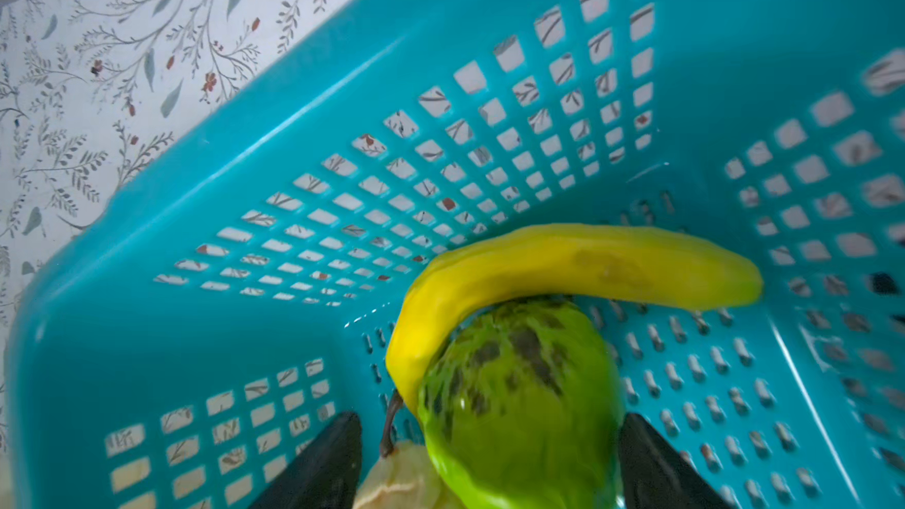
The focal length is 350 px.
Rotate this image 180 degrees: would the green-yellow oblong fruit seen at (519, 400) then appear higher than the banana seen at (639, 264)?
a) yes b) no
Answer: a
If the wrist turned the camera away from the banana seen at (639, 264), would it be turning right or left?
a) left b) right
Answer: a
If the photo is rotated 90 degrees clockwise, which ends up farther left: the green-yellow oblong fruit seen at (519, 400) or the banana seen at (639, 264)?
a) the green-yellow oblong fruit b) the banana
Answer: a
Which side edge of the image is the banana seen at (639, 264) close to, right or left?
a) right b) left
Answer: a
